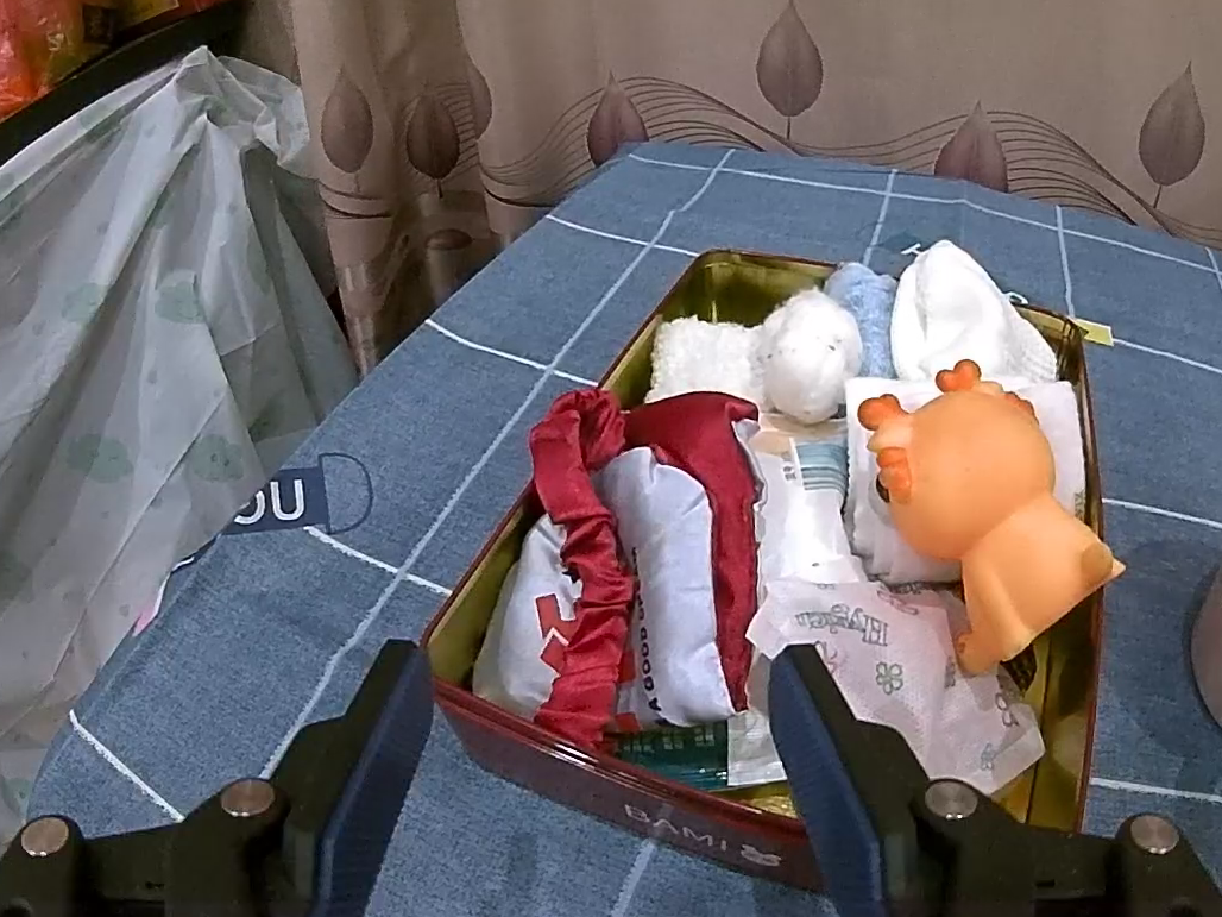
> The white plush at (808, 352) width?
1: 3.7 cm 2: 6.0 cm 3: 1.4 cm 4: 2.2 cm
1: 3.7 cm
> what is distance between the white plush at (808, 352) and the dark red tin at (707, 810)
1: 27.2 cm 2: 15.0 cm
2: 15.0 cm
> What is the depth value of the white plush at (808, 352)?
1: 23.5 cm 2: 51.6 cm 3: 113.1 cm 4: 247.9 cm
1: 23.5 cm
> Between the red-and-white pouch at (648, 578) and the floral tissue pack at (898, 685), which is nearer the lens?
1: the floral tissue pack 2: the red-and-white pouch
1: the floral tissue pack
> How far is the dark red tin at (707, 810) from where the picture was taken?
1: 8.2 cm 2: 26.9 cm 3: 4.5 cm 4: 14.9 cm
4: 14.9 cm
